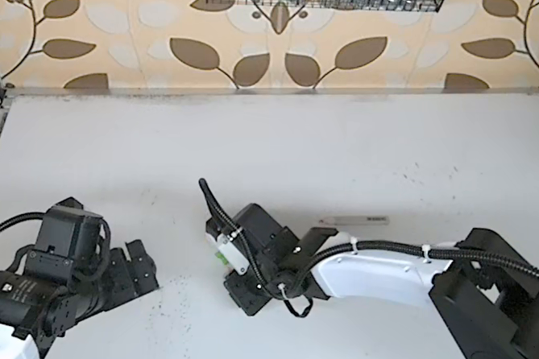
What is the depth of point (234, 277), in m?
0.859
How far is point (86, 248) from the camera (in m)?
0.630
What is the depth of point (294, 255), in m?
0.718
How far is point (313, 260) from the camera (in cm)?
68.2
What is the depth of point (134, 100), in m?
1.244
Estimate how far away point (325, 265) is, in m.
0.667
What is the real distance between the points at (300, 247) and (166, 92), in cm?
63.4
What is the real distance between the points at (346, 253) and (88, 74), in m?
0.776
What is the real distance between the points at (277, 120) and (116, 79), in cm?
35.5
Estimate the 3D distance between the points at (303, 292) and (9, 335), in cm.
33.5
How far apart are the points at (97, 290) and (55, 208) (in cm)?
12.2
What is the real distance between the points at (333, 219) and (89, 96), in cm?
57.5
